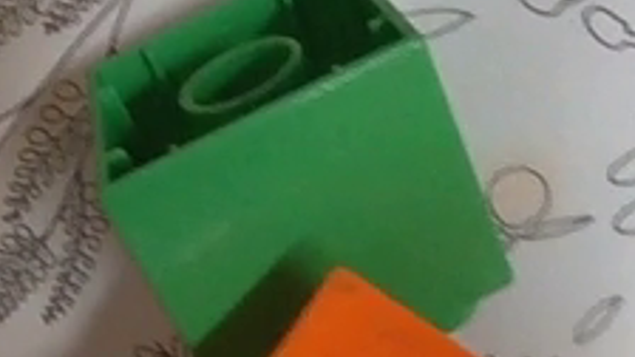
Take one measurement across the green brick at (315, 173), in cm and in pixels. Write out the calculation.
True size ≈ 3.1 cm
Endpoints: (134, 257), (450, 111)
Size in pixels = √((450 − 134)² + (257 − 111)²) = 348 px
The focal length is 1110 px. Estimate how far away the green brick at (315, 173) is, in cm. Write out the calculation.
Depth = focal length × true size / size in pixels = 1110 × 3.1 / 348 = 9.9 cm
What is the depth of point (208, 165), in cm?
9.7
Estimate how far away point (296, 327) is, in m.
0.10
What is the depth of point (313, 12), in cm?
11.5
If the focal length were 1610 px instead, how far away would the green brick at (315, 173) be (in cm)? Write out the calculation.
Depth = focal length × true size / size in pixels = 1610 × 3.1 / 348 = 14.3 cm
